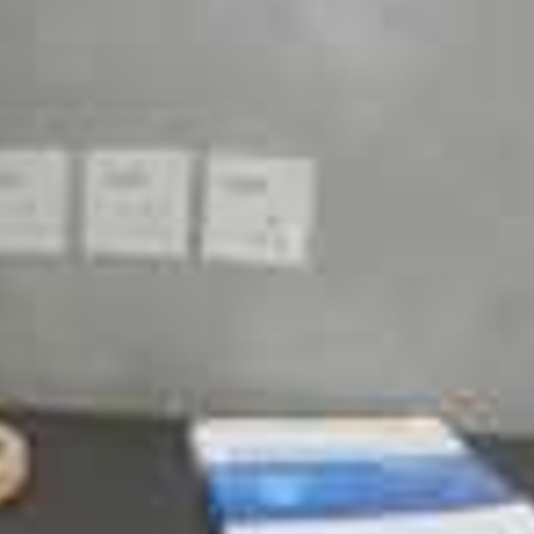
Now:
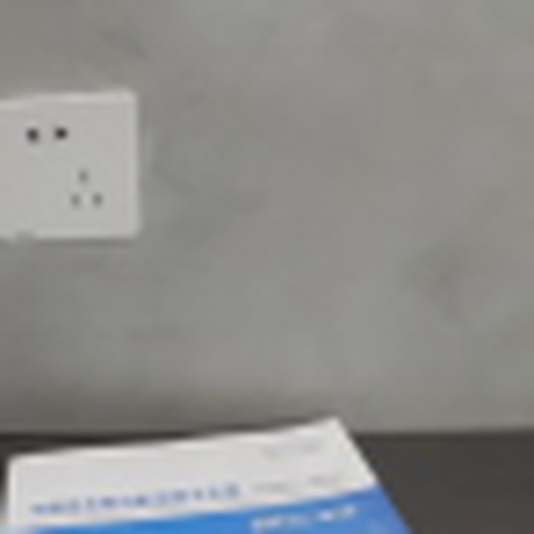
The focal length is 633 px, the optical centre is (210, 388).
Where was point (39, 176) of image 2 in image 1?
[237, 214]
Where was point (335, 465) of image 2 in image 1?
[433, 439]
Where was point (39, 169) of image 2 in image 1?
[238, 209]
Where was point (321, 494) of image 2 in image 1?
[428, 452]
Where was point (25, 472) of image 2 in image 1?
[208, 429]
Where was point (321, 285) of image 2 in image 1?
[424, 314]
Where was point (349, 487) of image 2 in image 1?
[447, 451]
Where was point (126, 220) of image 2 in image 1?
[296, 255]
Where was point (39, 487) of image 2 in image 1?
[224, 438]
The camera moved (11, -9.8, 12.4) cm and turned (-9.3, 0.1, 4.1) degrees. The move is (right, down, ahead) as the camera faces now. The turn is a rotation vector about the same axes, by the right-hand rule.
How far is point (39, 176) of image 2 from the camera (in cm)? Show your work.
Match in image 1: (237, 214)
Lens distortion: too large to triangulate
Estimated depth ~ 35.2 cm
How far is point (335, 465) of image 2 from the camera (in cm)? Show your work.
Match in image 1: (433, 439)
Lens distortion: too large to triangulate
Estimated depth ~ 37.0 cm
